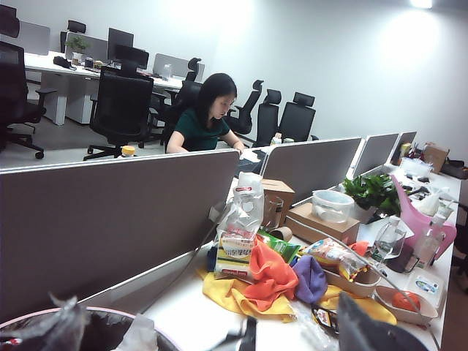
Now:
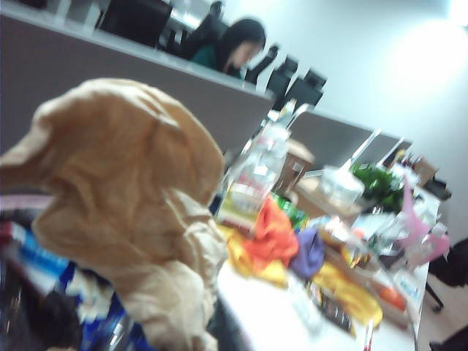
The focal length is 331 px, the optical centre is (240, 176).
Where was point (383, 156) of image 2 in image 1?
[389, 154]
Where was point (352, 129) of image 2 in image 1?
[338, 143]
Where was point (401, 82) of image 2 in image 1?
[385, 79]
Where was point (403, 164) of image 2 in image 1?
[410, 156]
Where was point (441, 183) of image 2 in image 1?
[459, 162]
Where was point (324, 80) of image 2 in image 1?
[312, 97]
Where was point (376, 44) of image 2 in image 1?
[350, 52]
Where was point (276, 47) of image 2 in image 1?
[259, 81]
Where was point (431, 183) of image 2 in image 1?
[447, 166]
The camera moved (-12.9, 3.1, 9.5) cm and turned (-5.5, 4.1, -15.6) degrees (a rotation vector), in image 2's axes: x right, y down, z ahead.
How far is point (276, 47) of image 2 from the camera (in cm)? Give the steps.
Match in image 1: (259, 81)
Lens distortion: small
Without the rotation = (259, 81) rotated by (5.5, -4.1, 15.6) degrees = (266, 52)
Parallax in x = 266 - 276 = -10 px
Pixels from centre = 266 - 240 = 26 px
Depth = (focal length * move right - pixels from centre * move ahead) / parallax = (331 * (-12.9) - 26 * 9.5) / (-10) = (-4269.9 - 247) / (-10) = -4516.9 / (-10) = 451.7 cm
